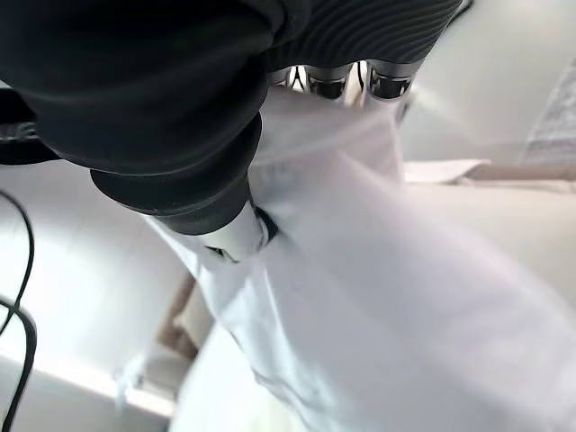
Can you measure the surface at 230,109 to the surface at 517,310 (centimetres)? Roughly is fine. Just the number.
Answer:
14
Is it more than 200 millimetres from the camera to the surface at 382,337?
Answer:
no
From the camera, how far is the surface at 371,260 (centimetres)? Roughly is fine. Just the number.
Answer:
11
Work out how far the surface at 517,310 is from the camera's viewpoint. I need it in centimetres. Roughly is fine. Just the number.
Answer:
12
